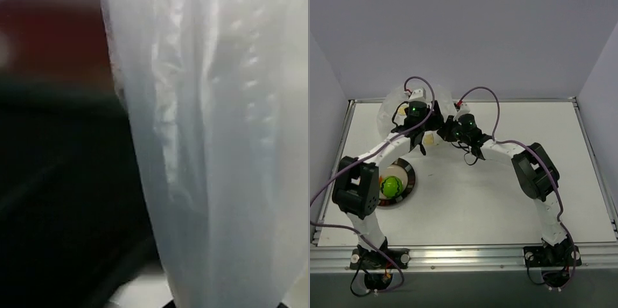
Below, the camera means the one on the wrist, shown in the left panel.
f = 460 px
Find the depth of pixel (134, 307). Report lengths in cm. The depth is 28.5 cm.
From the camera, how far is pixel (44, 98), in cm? I'd say 6.9 cm.
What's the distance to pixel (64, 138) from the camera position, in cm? The camera is 7.2 cm from pixel (64, 138).
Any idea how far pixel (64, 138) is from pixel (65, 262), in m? ~0.020 m
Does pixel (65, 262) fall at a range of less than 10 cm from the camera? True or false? true
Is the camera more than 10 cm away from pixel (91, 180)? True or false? false
